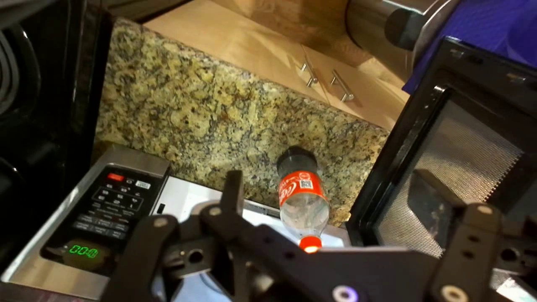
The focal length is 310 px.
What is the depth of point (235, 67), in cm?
49.1
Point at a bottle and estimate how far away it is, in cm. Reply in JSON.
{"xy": [302, 197], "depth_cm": 44.3}
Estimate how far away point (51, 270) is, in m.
0.314
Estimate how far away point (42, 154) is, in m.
0.494
